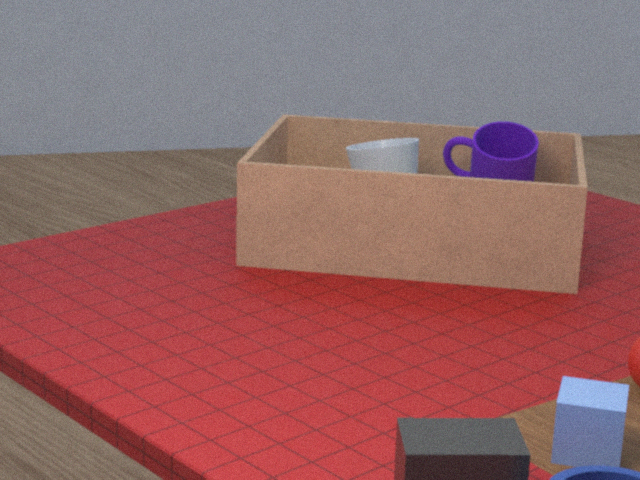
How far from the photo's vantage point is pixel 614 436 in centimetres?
96.7

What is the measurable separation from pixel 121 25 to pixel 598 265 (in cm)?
307.8

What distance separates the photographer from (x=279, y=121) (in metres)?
1.584

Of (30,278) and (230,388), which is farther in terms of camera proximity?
(30,278)

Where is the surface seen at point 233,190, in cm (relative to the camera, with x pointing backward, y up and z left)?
(-395.9, 15.7, 27.4)

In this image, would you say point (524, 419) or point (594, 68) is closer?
point (524, 419)

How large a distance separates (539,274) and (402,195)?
17.2 centimetres

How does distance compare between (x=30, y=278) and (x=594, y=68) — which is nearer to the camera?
(x=30, y=278)

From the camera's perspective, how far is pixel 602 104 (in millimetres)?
4810

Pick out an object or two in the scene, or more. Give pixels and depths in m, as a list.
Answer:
- mug (499, 146): 1.511 m

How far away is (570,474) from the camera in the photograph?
872mm

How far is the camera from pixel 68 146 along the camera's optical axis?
4.344 m

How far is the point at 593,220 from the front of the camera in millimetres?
1625

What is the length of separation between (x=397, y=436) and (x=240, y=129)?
3.615 metres

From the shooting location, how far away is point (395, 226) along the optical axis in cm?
137.1

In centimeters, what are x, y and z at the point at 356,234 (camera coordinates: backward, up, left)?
(-138.2, 0.6, -4.0)

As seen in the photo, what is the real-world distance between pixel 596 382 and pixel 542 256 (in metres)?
0.358

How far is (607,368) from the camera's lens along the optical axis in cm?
116.9
